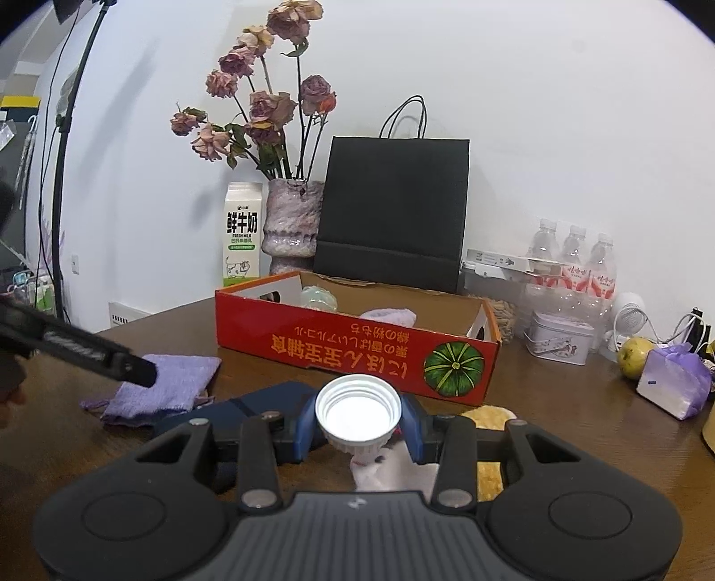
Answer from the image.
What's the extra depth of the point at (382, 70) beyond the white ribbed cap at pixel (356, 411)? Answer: 43.3 centimetres
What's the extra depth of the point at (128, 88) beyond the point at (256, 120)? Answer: 34.4 centimetres
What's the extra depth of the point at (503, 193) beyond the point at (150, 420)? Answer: 34.1 centimetres
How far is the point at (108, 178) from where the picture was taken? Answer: 91.9 centimetres
